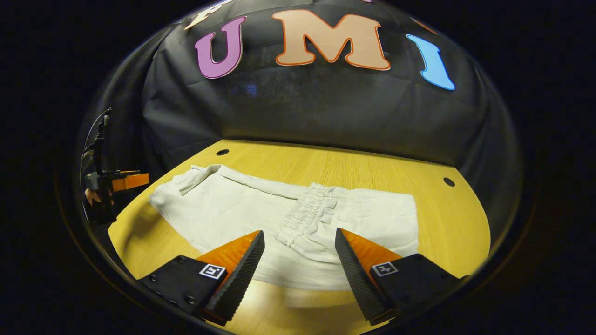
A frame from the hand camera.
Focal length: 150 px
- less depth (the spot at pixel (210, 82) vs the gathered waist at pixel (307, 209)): The gathered waist at pixel (307, 209).
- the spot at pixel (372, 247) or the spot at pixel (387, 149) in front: The spot at pixel (372, 247).
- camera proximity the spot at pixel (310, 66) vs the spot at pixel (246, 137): The spot at pixel (310, 66).
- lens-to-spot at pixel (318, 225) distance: 0.22 metres.
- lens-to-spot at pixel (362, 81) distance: 0.34 metres.
